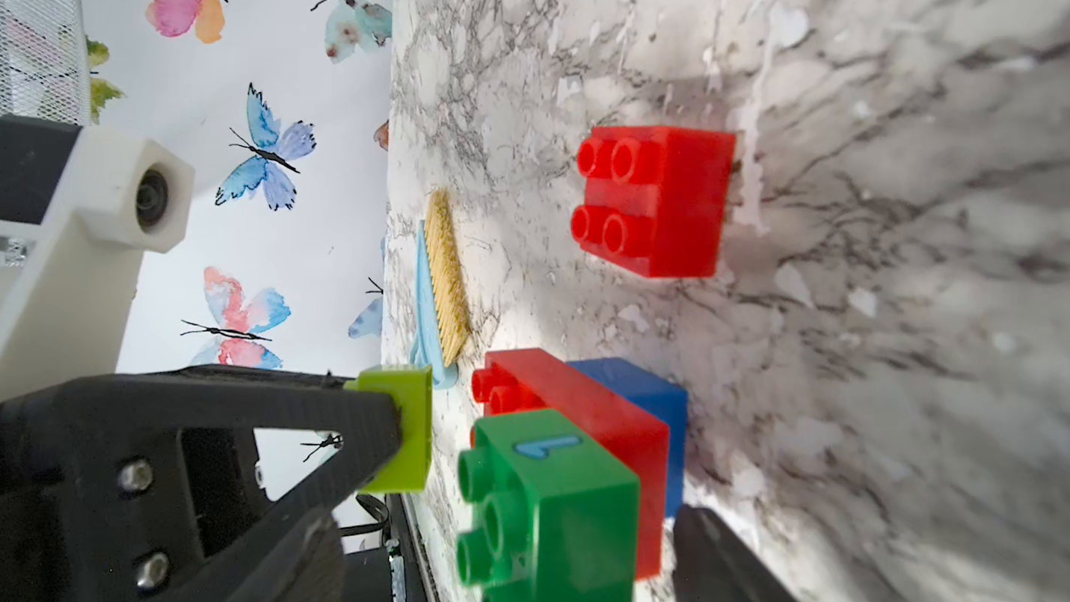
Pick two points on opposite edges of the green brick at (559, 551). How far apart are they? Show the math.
Actual span: about 3.3 cm
Edges: (457, 550), (635, 553)
Apparent span = sqrt((635 - 457)^2 + (553 - 550)^2) = 178 px
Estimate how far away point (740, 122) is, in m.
0.11
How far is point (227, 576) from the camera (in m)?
0.12
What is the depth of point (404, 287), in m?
0.49
